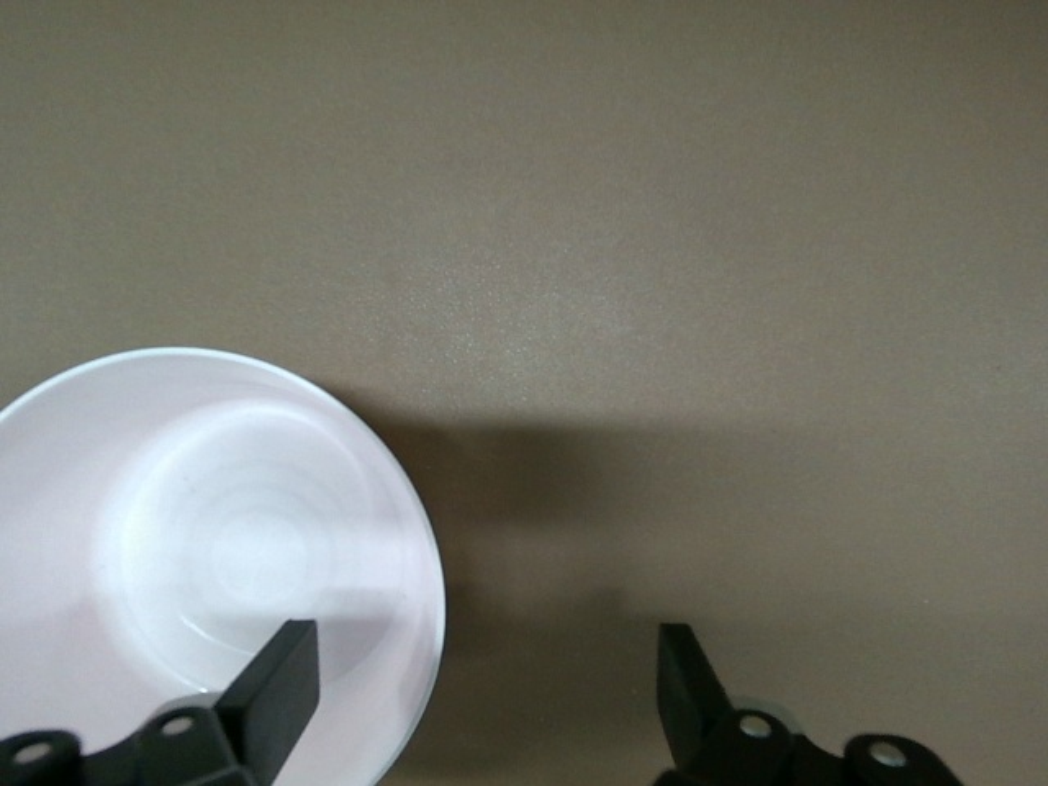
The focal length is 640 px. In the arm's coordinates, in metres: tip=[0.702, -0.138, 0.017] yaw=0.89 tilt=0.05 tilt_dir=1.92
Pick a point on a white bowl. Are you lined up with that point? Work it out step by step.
White bowl: pixel (198, 500)
Spot straight below the gripper: (492, 605)
Error right in the image ≈ -0.085 m
Error up in the image ≈ 0.034 m
Image right, in the arm's axes = (cos(yaw), sin(yaw)) = (cos(0.89), sin(0.89)) = (0.629, 0.777)
Image up, in the arm's axes = (-sin(yaw), cos(yaw)) = (-0.777, 0.629)
Move = error right · image right + error up · image up = -0.085 · (0.629, 0.777) + 0.034 · (-0.777, 0.629) = (-0.080, -0.045) m
Target = tip + move = (0.702, -0.138) + (-0.080, -0.045) = (0.622, -0.183) m
Length of the move = √((-0.080)² + (-0.045)²) = 0.092 m
Lined up (within 0.02 m)? 0.092 ≥ 0.02, so no
